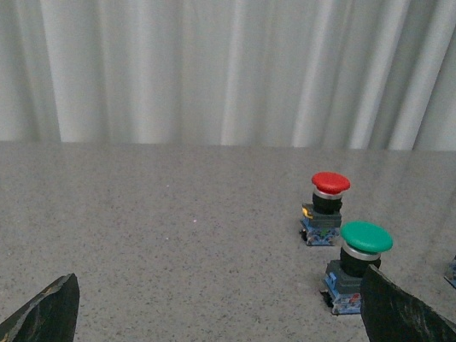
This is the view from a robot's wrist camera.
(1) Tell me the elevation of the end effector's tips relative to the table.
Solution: 15.1 cm.
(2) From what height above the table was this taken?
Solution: 21.7 cm.
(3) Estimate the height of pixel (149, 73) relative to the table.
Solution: 13.4 cm.
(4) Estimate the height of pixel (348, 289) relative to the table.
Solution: 2.8 cm.
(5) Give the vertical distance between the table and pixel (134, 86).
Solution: 11.1 cm.
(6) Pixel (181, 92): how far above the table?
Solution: 9.8 cm.
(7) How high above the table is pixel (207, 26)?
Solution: 21.0 cm.
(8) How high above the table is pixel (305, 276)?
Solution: 0.0 cm.
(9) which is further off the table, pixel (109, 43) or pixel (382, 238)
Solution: Pixel (109, 43).
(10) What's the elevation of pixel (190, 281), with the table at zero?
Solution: 0.0 cm.
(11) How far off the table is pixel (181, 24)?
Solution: 21.3 cm.
